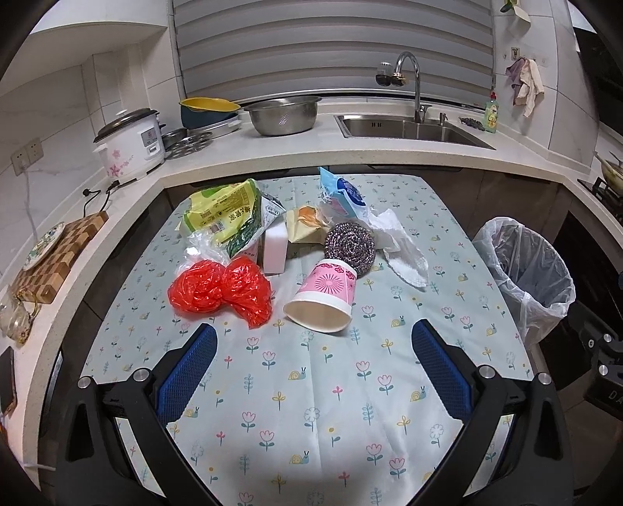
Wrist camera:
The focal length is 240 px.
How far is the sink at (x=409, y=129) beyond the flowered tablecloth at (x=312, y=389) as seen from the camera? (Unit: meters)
0.703 m
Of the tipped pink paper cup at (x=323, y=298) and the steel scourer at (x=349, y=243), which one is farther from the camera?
the steel scourer
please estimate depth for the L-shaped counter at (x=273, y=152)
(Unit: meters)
0.597 m
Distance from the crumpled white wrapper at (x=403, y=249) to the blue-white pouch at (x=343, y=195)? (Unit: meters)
0.123 m
